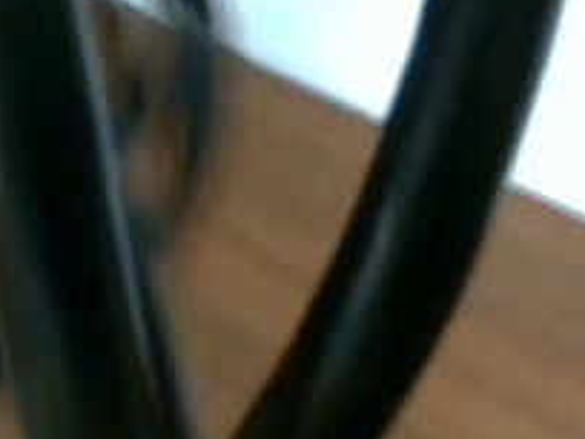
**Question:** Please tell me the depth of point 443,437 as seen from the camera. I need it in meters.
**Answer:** approximately 0.452 meters

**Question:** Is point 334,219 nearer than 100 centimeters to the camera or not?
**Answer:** yes

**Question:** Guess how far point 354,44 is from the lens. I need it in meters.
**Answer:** approximately 0.519 meters

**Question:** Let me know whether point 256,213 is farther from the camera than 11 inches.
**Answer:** yes

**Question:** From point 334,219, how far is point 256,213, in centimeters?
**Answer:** approximately 4.2 centimeters

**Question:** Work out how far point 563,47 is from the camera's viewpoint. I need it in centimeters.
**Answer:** approximately 44.0 centimeters

